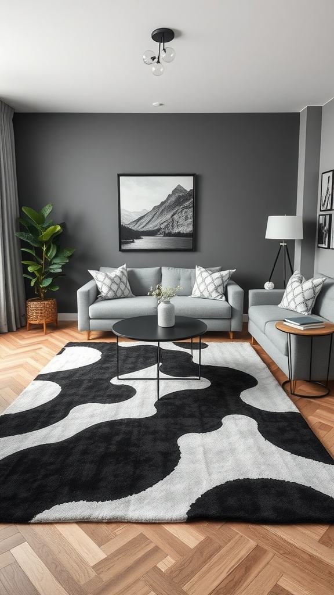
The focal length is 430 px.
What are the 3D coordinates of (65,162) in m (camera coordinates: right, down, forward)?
(-1.34, -1.77, 5.62)

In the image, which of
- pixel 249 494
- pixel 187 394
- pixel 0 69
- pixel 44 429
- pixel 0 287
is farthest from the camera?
pixel 0 287

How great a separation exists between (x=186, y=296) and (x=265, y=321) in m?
1.47

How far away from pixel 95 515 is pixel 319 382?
2.42 m

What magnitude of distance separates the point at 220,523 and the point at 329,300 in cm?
264

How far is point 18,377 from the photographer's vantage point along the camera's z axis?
3738 mm

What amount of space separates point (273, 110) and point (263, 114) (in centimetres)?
15

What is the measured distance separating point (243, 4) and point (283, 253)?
3371mm

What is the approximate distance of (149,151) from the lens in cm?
558

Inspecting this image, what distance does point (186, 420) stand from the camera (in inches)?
113

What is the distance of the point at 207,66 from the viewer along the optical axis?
3887 mm

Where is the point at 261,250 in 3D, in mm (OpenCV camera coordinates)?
(1275, -636, 5734)

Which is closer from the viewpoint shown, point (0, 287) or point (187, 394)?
point (187, 394)

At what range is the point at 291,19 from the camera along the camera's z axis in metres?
3.01

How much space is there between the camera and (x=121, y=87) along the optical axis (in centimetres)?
448

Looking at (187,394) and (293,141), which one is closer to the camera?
(187,394)

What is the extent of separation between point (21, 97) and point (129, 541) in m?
4.73

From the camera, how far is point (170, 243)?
18.8 ft

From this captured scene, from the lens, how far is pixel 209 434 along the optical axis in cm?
269

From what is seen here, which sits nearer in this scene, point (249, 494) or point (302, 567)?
point (302, 567)

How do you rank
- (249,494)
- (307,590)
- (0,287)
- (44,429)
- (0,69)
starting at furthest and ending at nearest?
(0,287) > (0,69) > (44,429) > (249,494) > (307,590)

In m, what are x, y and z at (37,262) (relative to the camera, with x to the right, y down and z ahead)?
(-1.74, -0.47, 5.76)

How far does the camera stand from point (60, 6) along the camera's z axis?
284 centimetres
